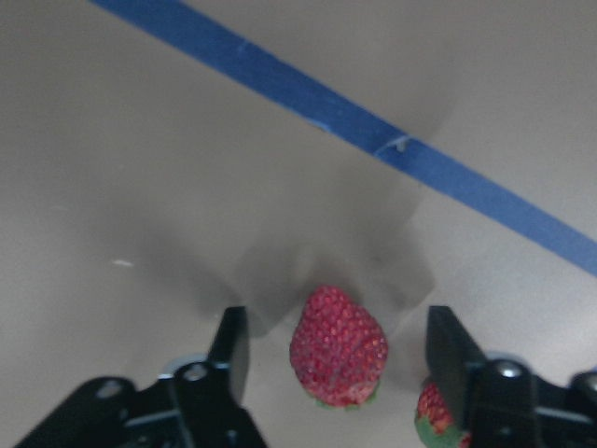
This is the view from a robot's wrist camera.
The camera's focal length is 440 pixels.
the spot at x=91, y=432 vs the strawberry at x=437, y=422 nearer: The spot at x=91, y=432.
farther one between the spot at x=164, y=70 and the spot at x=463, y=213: The spot at x=463, y=213.
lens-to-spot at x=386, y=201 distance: 124 mm.
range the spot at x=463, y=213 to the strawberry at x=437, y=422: 81 mm.
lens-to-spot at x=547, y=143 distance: 116 mm.
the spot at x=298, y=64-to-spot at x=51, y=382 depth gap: 63 mm.
